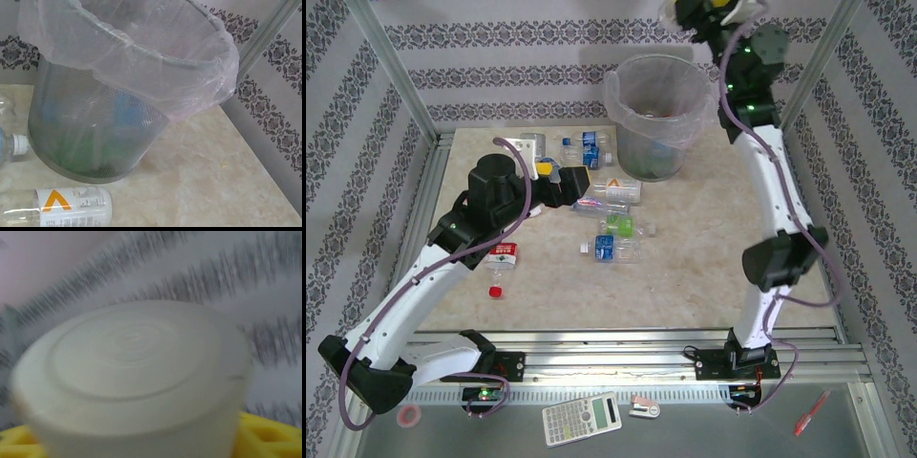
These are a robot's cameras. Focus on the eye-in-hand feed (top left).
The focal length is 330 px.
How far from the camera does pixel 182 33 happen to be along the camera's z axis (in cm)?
56.6

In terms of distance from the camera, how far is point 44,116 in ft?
1.619

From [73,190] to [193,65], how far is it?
0.233m

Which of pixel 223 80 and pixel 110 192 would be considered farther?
pixel 110 192

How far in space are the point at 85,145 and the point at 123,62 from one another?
0.180 m

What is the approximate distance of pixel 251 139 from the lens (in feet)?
2.881

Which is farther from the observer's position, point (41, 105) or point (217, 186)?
point (217, 186)

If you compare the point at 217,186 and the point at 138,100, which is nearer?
the point at 138,100

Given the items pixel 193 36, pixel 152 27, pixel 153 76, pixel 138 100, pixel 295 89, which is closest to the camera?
pixel 153 76

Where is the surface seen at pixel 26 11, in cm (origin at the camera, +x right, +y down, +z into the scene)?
(-15.3, -12.5, 42.0)

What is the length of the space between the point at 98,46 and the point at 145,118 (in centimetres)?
12.8

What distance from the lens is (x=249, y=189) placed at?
2.356 feet

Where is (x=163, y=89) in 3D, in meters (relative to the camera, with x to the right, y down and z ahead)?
(0.014, -0.027, 0.384)

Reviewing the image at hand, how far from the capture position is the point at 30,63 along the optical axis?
24.49 inches

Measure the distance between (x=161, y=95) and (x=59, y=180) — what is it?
248 millimetres

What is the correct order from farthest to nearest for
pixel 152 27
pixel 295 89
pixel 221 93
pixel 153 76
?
pixel 295 89 > pixel 152 27 > pixel 221 93 > pixel 153 76

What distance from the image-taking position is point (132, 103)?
41.7 cm

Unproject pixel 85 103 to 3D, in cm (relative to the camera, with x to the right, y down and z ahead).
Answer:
(-8.6, -1.2, 43.3)

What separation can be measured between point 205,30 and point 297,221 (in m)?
0.485

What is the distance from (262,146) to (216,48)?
462 millimetres

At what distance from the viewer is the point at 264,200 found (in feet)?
2.348

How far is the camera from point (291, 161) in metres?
0.796

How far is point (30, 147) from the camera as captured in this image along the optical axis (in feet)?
1.799
